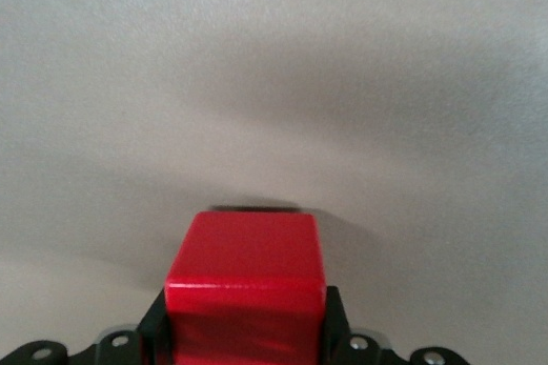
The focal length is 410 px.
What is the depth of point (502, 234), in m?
0.170
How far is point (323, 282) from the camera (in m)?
0.125
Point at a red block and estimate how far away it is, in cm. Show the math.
Position in the image: (246, 271)
Edges: (166, 306), (324, 306)
Size in pixels = 324 - 166 = 158 px
Actual size: about 4.8 cm
Distance from the camera = focal length * actual size / size in pixels = 410 * 4.8 / 158 = 12.5 cm
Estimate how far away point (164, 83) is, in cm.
16.0
